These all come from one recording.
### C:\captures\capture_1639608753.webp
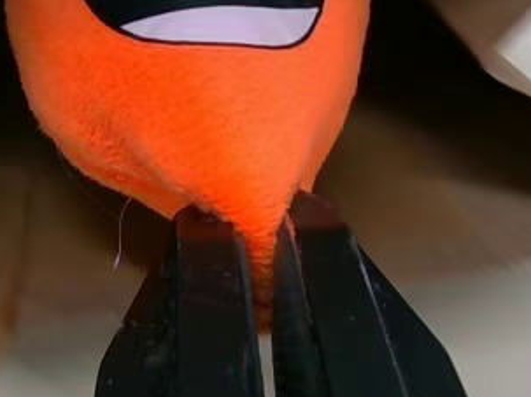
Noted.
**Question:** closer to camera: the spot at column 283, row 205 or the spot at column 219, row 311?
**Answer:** the spot at column 219, row 311

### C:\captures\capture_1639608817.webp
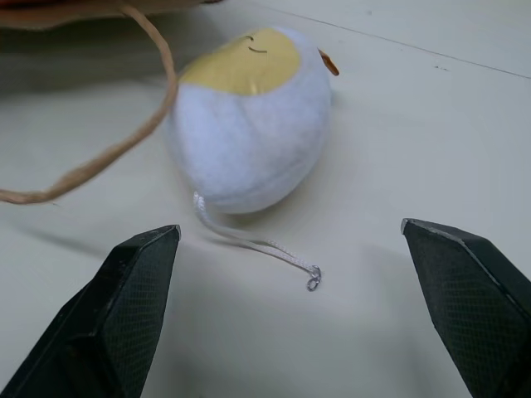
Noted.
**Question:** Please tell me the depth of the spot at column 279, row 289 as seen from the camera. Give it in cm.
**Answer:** about 11.3 centimetres

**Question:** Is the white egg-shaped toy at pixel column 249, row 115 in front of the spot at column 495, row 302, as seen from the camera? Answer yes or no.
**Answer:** no

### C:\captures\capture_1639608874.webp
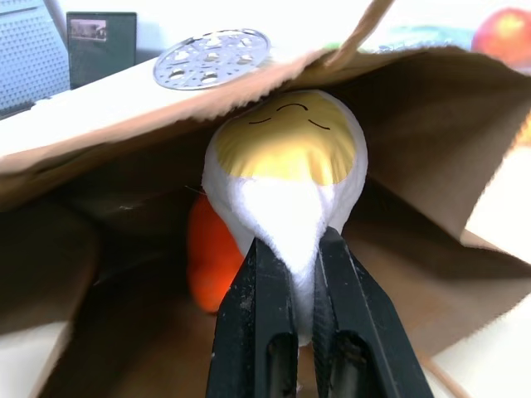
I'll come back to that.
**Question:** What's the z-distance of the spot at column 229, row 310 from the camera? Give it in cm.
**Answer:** about 6.5 centimetres

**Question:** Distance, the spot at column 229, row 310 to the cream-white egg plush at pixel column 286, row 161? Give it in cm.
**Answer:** about 3.8 centimetres

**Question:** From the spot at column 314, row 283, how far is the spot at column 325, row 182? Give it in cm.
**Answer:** about 2.5 centimetres

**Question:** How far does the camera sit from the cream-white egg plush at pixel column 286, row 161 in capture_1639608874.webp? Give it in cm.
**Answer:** about 8.2 centimetres

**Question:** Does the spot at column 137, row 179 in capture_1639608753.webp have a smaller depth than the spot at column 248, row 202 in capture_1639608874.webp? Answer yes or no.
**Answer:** no

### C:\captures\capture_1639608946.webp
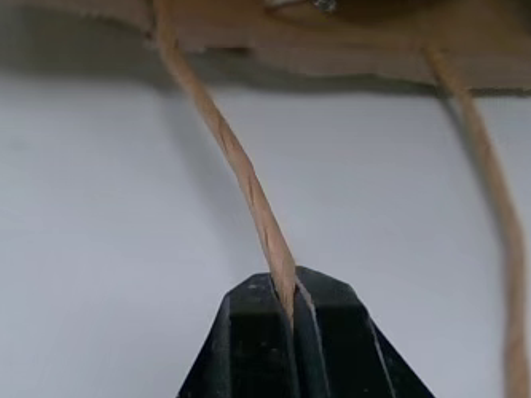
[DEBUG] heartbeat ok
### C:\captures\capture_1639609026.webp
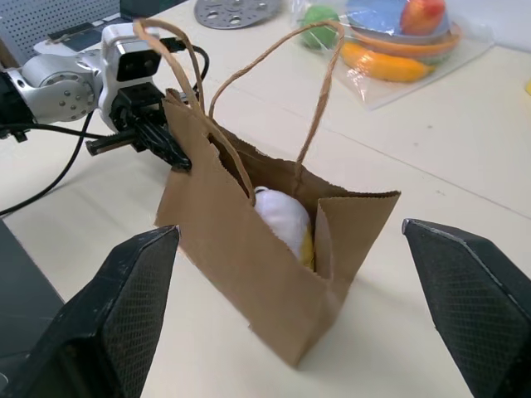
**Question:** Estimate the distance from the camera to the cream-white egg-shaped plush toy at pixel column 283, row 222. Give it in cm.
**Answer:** about 20.3 centimetres

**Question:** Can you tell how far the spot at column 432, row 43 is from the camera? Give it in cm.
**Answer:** about 51.7 centimetres

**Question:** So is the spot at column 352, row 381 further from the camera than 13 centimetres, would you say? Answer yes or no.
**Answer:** yes

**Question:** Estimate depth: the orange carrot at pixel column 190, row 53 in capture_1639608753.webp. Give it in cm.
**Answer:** about 9.8 centimetres

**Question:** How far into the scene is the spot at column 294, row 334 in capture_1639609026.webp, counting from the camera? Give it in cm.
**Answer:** about 22.6 centimetres

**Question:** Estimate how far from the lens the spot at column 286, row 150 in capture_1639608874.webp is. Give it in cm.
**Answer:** about 8.4 centimetres

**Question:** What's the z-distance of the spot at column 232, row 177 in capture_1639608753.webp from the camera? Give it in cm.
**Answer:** about 9.1 centimetres

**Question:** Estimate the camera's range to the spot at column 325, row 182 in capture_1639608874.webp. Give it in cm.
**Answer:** about 8.2 centimetres

